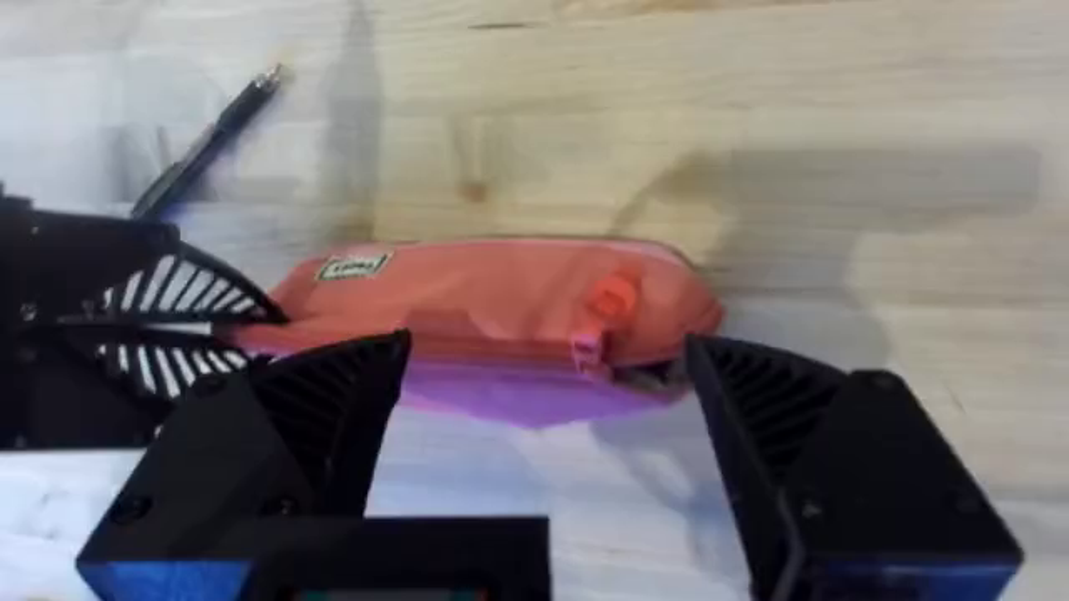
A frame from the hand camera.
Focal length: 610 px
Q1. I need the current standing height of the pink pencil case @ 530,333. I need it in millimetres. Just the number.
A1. 96

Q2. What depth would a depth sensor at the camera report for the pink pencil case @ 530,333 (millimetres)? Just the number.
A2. 236

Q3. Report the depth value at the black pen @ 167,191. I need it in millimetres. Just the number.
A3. 360

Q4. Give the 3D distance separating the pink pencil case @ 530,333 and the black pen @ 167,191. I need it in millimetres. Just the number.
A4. 260

